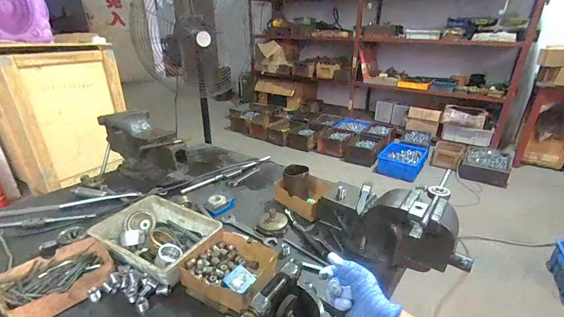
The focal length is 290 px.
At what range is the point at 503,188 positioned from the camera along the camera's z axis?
2.203 m

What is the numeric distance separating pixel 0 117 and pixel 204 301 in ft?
6.412

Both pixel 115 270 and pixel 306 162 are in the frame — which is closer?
pixel 115 270

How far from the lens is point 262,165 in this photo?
109.8 centimetres

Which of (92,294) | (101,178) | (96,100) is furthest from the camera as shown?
(96,100)

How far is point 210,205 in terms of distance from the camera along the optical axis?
2.692 ft

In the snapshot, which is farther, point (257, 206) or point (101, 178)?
point (101, 178)

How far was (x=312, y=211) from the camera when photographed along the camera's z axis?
0.767 metres

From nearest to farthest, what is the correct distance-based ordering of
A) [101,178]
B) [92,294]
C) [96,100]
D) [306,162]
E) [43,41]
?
[92,294] < [101,178] < [43,41] < [96,100] < [306,162]

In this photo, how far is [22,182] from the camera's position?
1.974 metres

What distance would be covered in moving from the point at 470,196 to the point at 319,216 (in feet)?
5.841

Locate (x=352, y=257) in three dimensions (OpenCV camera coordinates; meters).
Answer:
(0.163, 0.228, 0.672)

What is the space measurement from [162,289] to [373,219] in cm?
45.0

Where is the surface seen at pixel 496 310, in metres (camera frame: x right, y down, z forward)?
(0.977, 0.694, 1.310)

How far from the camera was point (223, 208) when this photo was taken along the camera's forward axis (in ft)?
2.718

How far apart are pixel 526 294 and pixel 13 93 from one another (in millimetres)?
2764

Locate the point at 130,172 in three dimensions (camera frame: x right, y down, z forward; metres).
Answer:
(-0.513, 0.048, 1.007)

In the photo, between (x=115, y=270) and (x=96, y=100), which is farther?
(x=96, y=100)

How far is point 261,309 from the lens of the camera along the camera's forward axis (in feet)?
1.144

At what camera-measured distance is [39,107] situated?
69.08 inches

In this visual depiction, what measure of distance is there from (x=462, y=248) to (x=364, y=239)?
126.5cm

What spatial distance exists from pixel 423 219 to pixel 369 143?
2285 millimetres

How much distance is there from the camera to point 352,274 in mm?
448
